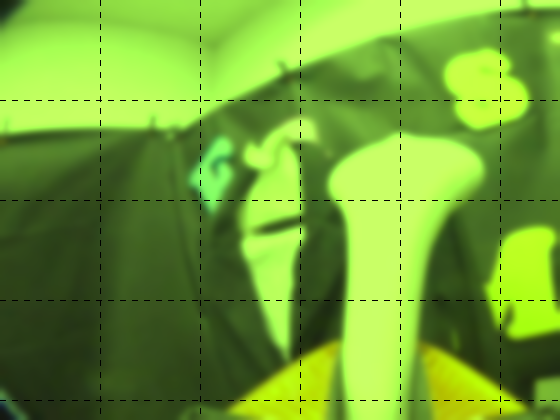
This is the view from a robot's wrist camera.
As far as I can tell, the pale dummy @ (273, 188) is 15.8 inches from the camera.
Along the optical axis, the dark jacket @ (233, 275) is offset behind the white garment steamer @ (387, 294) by 11.7 inches.
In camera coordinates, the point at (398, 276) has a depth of 4.5 inches.
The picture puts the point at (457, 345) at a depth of 9.4 inches.
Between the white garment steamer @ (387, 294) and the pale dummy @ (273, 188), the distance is 11.9 inches.
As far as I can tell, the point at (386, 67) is 28.3 inches from the camera.
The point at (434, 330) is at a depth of 9.7 inches.
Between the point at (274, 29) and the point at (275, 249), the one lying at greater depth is the point at (274, 29).
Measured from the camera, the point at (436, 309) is 9.9 inches away.
